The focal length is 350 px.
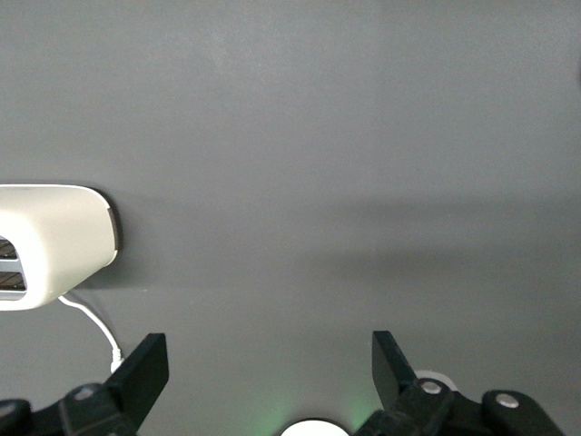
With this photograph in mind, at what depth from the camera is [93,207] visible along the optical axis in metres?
0.506

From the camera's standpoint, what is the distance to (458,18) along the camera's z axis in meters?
0.436

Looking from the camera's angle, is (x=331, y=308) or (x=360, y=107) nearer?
(x=360, y=107)

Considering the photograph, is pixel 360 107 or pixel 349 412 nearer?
pixel 360 107

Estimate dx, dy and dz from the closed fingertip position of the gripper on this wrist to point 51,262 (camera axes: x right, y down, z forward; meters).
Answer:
(-0.281, -0.013, 0.255)

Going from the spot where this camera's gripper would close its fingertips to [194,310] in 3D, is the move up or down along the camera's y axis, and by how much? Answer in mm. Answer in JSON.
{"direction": "down", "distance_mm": 87}

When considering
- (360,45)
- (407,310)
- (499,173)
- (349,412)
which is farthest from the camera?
(349,412)

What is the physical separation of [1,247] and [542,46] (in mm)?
720

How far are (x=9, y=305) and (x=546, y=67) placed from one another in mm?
738

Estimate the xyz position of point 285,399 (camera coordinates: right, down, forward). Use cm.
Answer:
(-1.4, 32.1, 63.4)

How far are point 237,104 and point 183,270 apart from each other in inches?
10.79

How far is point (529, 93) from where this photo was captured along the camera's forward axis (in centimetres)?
45.5

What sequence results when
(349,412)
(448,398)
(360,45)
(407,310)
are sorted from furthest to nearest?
(349,412)
(407,310)
(360,45)
(448,398)

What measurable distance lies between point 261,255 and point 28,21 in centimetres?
45.7

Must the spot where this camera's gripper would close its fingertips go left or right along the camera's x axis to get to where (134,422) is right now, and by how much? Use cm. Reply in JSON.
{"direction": "left", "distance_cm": 4.3}

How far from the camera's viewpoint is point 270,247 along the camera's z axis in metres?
0.548

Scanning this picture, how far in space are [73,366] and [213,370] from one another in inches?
10.58

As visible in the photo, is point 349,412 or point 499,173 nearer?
point 499,173

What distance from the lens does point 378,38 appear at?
0.450 m

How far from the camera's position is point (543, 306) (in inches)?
21.35

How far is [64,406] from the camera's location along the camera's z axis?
0.101 m

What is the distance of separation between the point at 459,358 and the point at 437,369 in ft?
0.137

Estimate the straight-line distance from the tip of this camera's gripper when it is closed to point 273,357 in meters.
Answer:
0.477

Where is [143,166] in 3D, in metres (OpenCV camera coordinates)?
(-0.224, -0.083, 0.525)

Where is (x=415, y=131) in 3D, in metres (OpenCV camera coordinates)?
(0.167, -0.124, 0.480)

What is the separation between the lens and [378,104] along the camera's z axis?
47.3 centimetres

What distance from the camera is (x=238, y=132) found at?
0.499 metres
